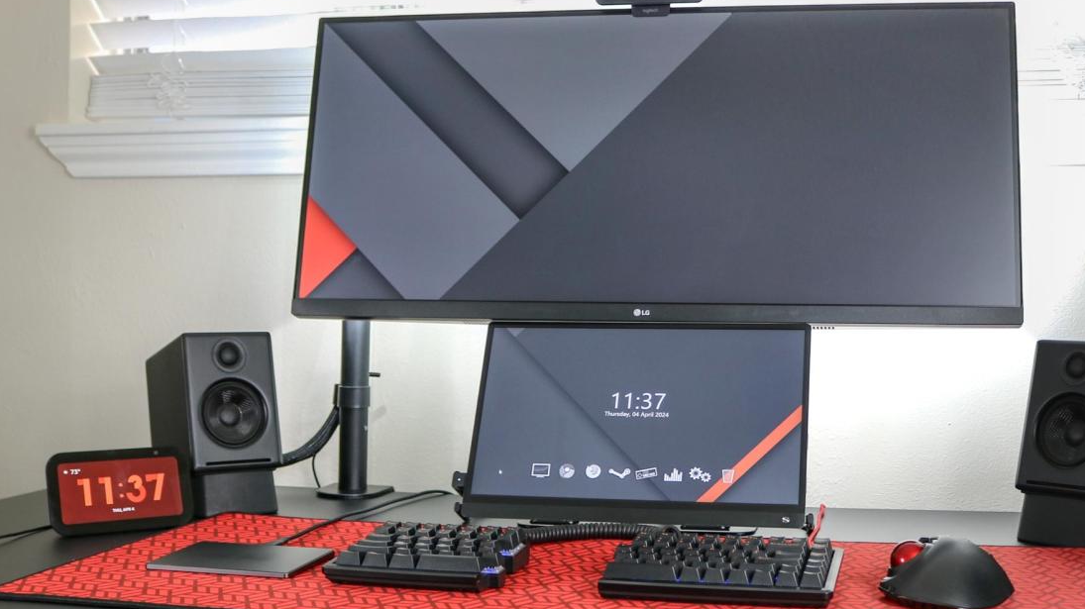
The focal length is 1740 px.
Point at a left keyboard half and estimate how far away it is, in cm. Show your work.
Pixel: (432, 558)
Edges: (322, 567), (528, 553)
Apparent size = sqrt((528 - 322)^2 + (567 - 553)^2) = 206 px
Physical size: about 18.5 cm
Distance from the camera = focal length * physical size / apparent size = 1740 * 18.5 / 206 = 156.3 cm
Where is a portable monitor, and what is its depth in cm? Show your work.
Pixel: (640, 423)
Edges: (476, 428), (806, 421)
Apparent size = sqrt((806 - 476)^2 + (428 - 421)^2) = 330 px
Physical size: about 32.5 cm
Distance from the camera = focal length * physical size / apparent size = 1740 * 32.5 / 330 = 171.4 cm
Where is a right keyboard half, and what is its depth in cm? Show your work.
Pixel: (722, 568)
Edges: (607, 568), (836, 570)
Apparent size = sqrt((836 - 607)^2 + (570 - 568)^2) = 229 px
Physical size: about 19.8 cm
Distance from the camera = focal length * physical size / apparent size = 1740 * 19.8 / 229 = 150.4 cm
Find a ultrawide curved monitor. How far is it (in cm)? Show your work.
Pixel: (666, 166)
Edges: (307, 171), (1016, 161)
Apparent size = sqrt((1016 - 307)^2 + (171 - 161)^2) = 709 px
Physical size: about 73.8 cm
Distance from the camera = focal length * physical size / apparent size = 1740 * 73.8 / 709 = 181.1 cm
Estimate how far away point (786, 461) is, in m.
1.677
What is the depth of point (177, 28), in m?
2.305
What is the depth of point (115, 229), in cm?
230.2
